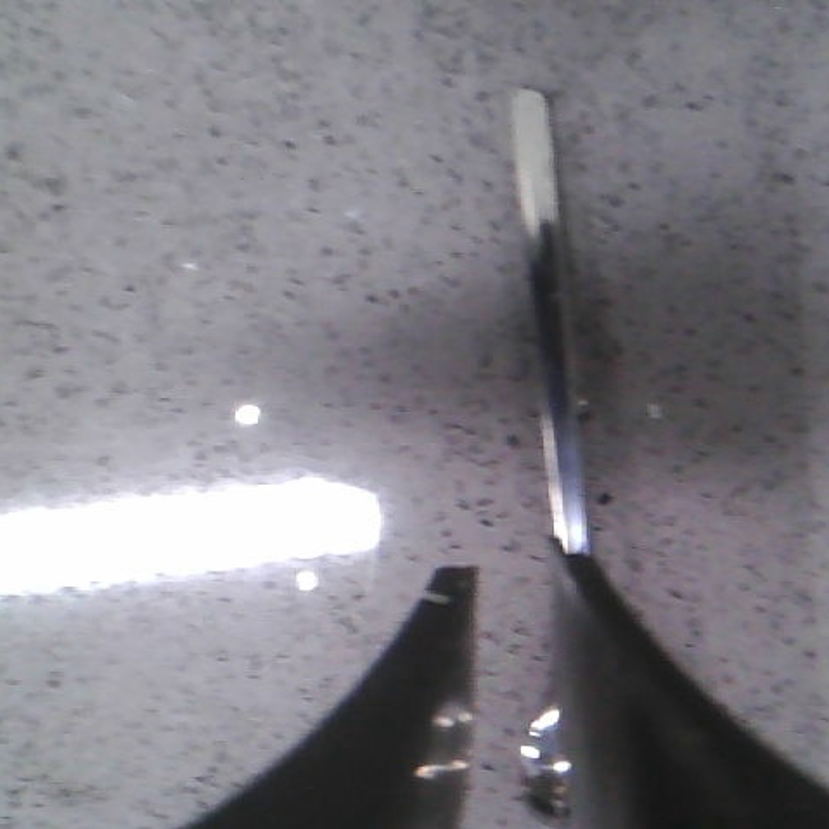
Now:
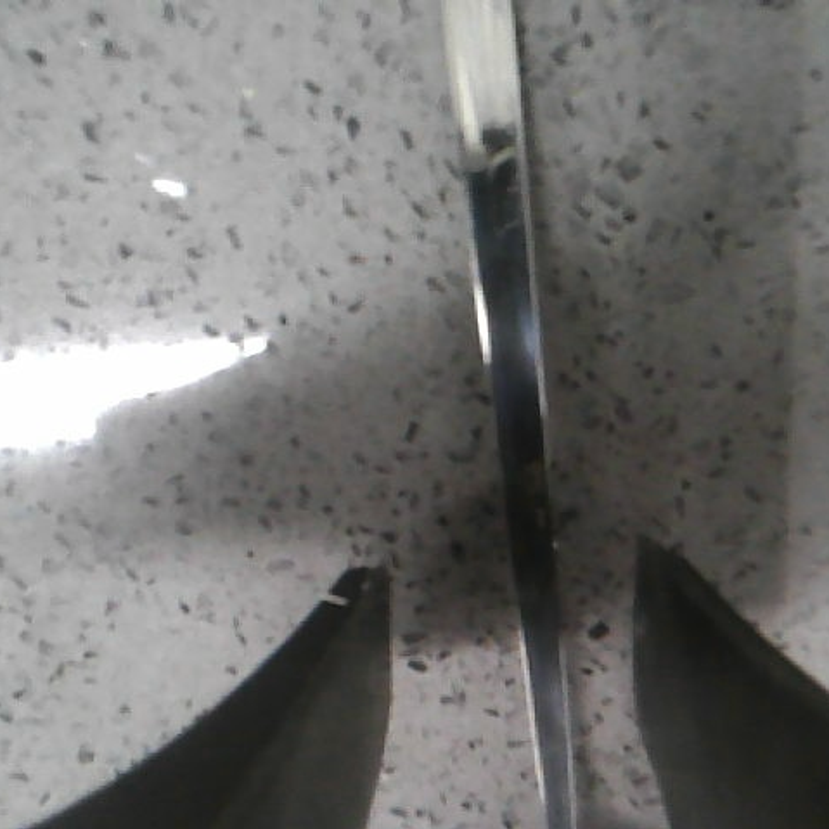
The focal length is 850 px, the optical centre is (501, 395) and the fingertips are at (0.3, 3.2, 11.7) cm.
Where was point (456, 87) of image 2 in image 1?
[523, 197]
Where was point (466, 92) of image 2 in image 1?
[530, 196]
